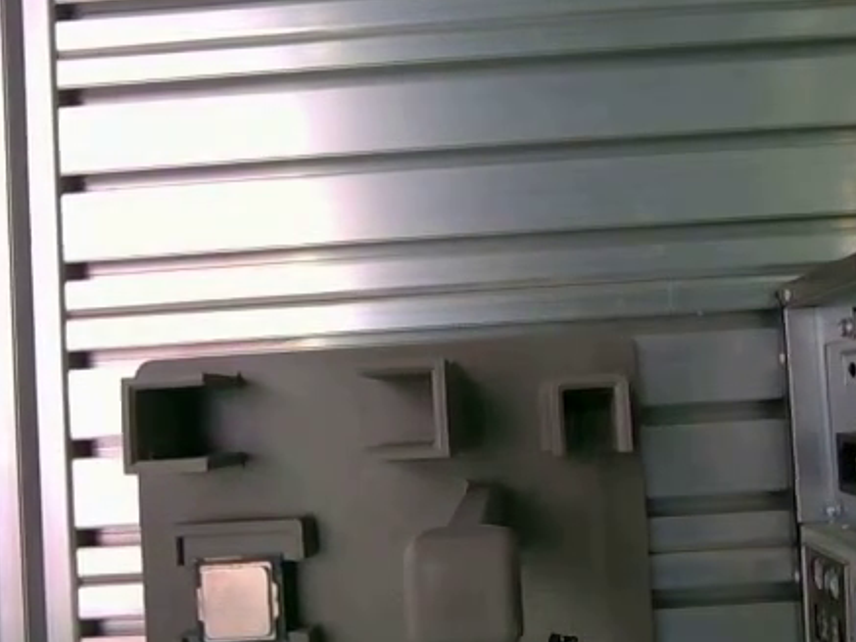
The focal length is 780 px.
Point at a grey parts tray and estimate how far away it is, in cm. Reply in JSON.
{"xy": [308, 478], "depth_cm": 33.7}
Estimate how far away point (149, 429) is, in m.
0.311
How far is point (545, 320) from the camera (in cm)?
34.4
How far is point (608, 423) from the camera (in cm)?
32.1
